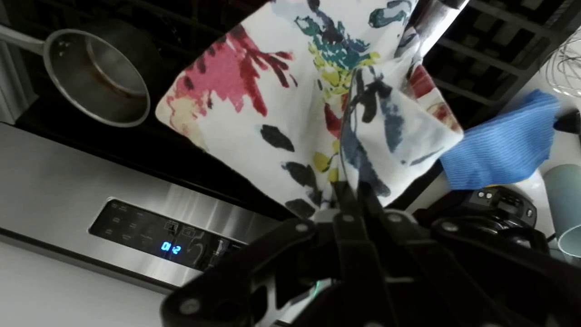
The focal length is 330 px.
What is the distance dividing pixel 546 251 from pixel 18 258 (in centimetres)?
80.1

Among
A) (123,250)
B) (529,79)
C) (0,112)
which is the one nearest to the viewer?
(529,79)

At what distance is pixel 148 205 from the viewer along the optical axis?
1.875ft

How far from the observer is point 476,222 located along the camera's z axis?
589 millimetres

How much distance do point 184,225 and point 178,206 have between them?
3.7 cm

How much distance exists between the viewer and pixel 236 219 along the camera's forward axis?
1.921 feet

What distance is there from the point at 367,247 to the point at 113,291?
52.2 cm

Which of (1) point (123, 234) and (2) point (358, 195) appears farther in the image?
(1) point (123, 234)

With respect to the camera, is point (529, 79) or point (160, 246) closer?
point (529, 79)

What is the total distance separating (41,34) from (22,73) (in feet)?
0.32

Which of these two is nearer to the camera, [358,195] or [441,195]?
[358,195]

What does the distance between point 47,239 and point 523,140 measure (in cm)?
74.1

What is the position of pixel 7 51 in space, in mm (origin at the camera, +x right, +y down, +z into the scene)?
(-461, -185, 538)

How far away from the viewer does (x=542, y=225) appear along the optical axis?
24.61 inches

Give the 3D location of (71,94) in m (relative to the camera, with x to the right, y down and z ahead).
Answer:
(-0.338, -0.110, 0.510)

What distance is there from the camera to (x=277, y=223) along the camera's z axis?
1.960 feet

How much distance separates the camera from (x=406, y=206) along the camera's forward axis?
0.67m

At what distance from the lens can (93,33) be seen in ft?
1.39

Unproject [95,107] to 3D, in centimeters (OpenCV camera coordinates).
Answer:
(-31.5, -9.3, 53.3)

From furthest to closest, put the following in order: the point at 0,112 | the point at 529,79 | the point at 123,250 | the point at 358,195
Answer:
the point at 0,112, the point at 123,250, the point at 529,79, the point at 358,195

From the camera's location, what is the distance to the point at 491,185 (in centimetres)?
57.4

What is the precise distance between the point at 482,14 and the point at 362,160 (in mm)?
357

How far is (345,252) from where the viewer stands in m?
0.10
